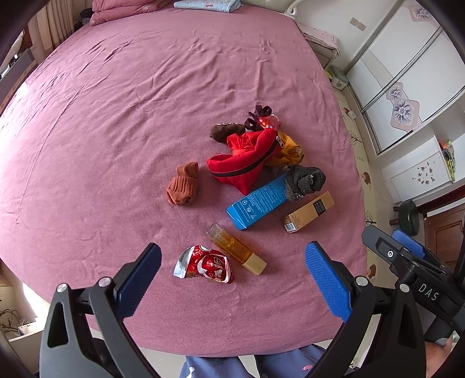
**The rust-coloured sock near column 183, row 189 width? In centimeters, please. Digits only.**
5.3

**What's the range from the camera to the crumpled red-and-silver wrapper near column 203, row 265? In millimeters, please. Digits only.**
275

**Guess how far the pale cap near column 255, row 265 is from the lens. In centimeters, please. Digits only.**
29.3

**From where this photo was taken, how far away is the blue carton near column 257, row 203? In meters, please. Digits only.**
0.307

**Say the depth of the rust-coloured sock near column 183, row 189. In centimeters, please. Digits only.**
30.4

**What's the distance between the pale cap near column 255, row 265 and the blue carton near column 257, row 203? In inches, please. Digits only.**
4.2

